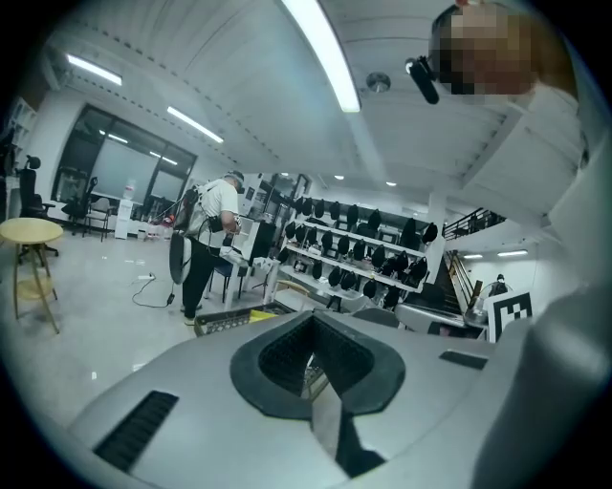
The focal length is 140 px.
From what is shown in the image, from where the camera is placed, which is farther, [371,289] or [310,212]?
[310,212]

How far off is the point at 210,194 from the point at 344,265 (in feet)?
5.341

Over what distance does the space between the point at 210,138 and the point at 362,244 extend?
4124 millimetres

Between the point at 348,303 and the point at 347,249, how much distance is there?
0.658m

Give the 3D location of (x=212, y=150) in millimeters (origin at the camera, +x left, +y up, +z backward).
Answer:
(2754, 2660, -3280)

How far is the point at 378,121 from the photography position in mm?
1390

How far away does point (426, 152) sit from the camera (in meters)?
1.491

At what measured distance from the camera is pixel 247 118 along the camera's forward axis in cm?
190.7

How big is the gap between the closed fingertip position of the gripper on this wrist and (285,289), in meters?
2.627

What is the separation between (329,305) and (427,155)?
2.512 m

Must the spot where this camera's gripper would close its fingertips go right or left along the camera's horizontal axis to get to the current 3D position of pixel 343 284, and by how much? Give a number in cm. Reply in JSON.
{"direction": "right", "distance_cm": 42.3}

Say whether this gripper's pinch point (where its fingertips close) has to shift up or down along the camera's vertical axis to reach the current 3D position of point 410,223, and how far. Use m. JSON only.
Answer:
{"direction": "up", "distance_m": 0.272}

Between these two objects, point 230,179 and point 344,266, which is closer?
point 230,179

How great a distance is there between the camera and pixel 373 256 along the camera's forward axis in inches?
63.18

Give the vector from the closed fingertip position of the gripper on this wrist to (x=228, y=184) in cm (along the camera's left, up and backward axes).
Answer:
(71.2, 56.1, -100.8)

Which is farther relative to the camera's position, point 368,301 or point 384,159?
point 384,159

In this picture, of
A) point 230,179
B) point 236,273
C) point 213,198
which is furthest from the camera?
point 236,273

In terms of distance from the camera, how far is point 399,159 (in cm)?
190.5

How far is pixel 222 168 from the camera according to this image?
3.804m

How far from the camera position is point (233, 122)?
1987 mm

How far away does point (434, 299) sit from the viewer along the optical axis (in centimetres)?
107.8

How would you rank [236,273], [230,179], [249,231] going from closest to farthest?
[230,179] → [236,273] → [249,231]

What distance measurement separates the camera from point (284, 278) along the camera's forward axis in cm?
274.3

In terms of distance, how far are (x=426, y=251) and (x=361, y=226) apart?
898mm

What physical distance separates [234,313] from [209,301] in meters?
1.367

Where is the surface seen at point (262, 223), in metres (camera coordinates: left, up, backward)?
(0.425, 0.182, -1.288)

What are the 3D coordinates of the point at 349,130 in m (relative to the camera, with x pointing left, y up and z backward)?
(-0.582, 1.606, -1.713)
